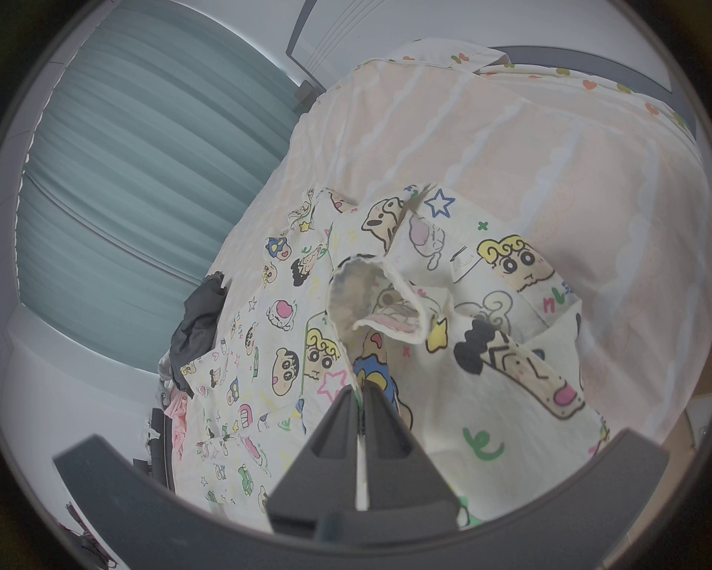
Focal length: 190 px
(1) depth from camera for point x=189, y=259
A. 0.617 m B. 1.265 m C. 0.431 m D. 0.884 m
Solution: B
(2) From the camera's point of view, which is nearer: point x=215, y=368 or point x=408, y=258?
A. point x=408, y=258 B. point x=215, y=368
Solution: A
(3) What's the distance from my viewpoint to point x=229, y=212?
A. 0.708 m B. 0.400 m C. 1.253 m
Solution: C
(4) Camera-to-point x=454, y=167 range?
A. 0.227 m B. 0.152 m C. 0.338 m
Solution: B
